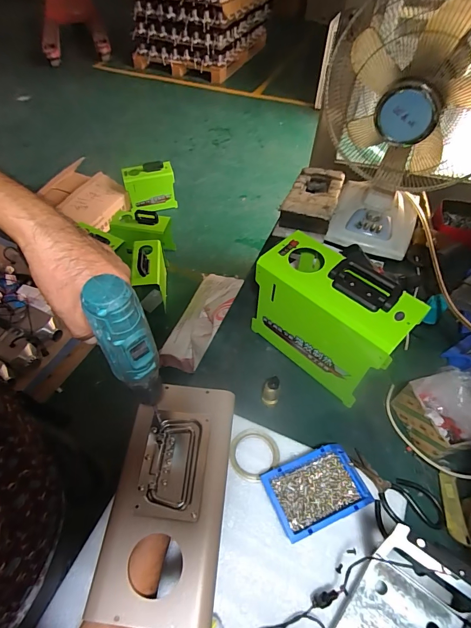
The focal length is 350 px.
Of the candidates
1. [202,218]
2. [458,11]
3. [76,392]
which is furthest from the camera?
[202,218]

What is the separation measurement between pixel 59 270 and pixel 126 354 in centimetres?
9.8

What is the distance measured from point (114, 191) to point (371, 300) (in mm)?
1917

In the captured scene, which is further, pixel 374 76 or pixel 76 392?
pixel 76 392

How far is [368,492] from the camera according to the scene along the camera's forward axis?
644 millimetres

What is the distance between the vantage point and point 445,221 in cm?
116.6

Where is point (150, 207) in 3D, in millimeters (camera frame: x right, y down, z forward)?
(-531, -653, 2190)

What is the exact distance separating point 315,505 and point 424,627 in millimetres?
212

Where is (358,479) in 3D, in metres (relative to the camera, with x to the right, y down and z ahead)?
(0.228, 0.311, 0.650)

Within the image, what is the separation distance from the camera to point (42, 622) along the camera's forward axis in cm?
52.0

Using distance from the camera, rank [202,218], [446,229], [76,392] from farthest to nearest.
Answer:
[202,218] → [76,392] → [446,229]

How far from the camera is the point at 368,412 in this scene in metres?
0.78

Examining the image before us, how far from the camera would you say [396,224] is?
1.16m

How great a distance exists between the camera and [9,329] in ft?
4.75

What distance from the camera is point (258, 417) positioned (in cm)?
76.7

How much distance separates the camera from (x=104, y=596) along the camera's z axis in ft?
1.16

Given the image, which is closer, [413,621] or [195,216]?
[413,621]

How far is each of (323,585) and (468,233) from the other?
1.02 metres

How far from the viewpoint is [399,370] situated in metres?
0.82

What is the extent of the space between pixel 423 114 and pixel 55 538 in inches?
40.97

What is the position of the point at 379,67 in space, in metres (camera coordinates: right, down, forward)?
(0.309, -0.530, 0.811)

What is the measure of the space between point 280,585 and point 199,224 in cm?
193.2

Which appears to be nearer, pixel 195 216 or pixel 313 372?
pixel 313 372
